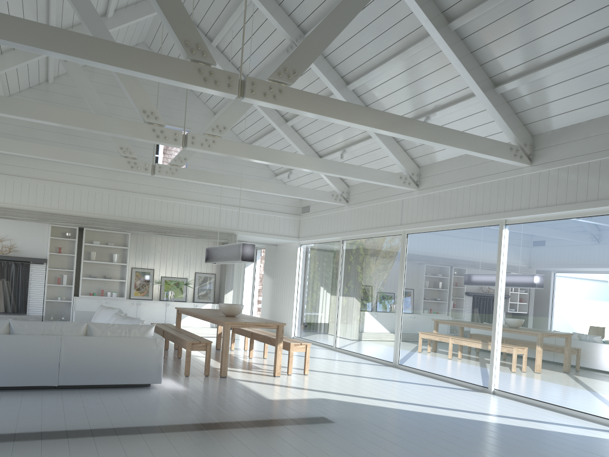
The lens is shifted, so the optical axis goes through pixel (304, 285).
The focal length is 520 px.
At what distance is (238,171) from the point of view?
12.3 metres

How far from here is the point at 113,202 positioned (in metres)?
11.1

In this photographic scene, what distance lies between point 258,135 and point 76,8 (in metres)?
5.43

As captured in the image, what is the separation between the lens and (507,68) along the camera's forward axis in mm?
6258

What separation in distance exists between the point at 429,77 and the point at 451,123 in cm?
80

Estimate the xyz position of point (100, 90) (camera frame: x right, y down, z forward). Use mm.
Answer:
(-4251, -4087, 10942)

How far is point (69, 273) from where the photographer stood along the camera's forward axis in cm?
1114

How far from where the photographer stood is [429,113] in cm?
771

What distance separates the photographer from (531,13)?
18.1 feet

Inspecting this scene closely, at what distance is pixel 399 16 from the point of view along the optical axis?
659 centimetres

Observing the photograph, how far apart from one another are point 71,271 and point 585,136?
31.1 ft

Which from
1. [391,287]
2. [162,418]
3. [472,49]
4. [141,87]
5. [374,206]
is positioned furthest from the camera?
[374,206]

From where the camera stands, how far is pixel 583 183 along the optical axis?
6.17 metres

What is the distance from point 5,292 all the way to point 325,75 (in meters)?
7.69

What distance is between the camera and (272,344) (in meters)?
8.21

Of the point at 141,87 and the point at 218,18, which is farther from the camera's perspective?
the point at 218,18

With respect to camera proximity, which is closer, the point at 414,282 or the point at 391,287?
the point at 414,282

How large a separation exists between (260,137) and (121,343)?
23.2 ft

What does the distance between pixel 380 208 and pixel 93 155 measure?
516 cm

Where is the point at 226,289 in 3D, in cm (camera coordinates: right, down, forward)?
(-180, 8, 1219)

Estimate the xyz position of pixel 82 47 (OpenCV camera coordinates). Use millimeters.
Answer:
(-1879, -2024, 4446)

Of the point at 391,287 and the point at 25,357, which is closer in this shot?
the point at 25,357

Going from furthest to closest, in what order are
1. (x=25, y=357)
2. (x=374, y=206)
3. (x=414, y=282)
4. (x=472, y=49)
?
(x=374, y=206) → (x=414, y=282) → (x=472, y=49) → (x=25, y=357)
